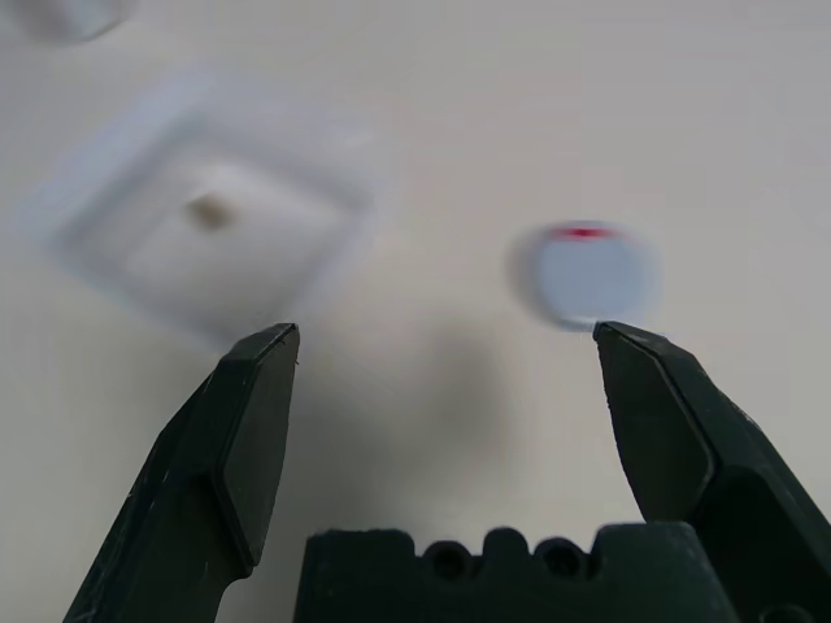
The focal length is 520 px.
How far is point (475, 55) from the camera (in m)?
0.280
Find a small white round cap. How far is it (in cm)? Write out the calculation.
Position in the image: (584, 275)
Endpoints: (538, 281), (650, 266)
Apparent size = √((650 - 538)² + (281 - 266)²) = 113 px
Actual size ≈ 4.7 cm
Distance from the camera = focal length × actual size / apparent size = 520 × 4.7 / 113 = 21.6 cm
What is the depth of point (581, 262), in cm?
21.3
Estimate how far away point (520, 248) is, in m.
0.218
